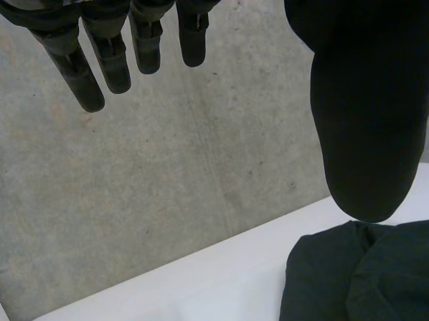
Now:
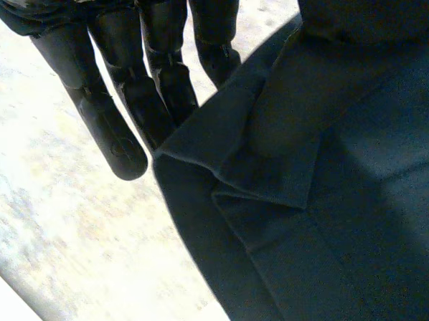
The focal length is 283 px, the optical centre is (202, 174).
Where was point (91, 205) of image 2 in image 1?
[54, 179]
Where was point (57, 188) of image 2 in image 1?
[31, 157]
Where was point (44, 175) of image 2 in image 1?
[23, 143]
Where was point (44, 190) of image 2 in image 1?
[18, 154]
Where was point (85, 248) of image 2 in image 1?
[35, 210]
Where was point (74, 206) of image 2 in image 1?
[39, 175]
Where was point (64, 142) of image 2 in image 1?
[51, 124]
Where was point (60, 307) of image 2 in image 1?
out of view
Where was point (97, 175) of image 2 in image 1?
[68, 158]
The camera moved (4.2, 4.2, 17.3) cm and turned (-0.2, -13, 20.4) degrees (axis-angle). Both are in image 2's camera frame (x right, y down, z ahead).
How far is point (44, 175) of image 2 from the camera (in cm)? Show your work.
Match in image 1: (23, 143)
Lens distortion: small
With the camera's turn undone = (23, 143) rotated by (0.2, 13, -20.4) degrees = (102, 192)
Disparity in x = 102 - 44 = 58 px
Pixels from centre = 102 - 202 = -100 px
Depth = (focal length * move right - pixels from centre * move ahead) / disparity = (283 * 4.2 - (-100) * 17.3) / 58 = (1188.6 - (-1730)) / 58 = 2918.6 / 58 = 50.3 cm
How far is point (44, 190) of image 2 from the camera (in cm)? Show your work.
Match in image 1: (18, 154)
Lens distortion: small
With the camera's turn undone = (18, 154) rotated by (0.2, 13, -20.4) degrees = (102, 203)
Disparity in x = 102 - 44 = 58 px
Pixels from centre = 102 - 202 = -100 px
Depth = (focal length * move right - pixels from centre * move ahead) / disparity = (283 * 4.2 - (-100) * 17.3) / 58 = (1188.6 - (-1730)) / 58 = 2918.6 / 58 = 50.3 cm
